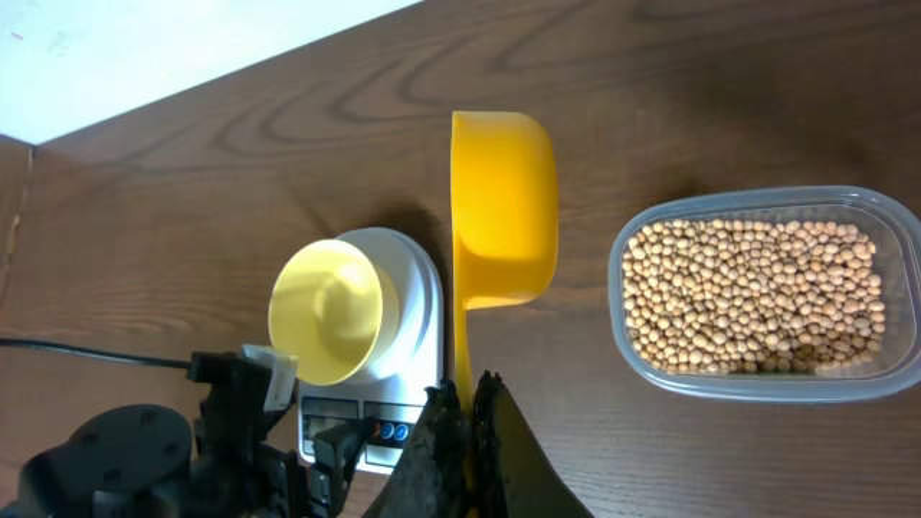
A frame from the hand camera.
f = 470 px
does the gripper's pointing line pass within 30mm of the scoop located at (504, 170)
Reply YES or NO. Answer: NO.
What distance is the bowl located at (839, 203) from the robot's fingertips? Answer: Approximately 282mm.
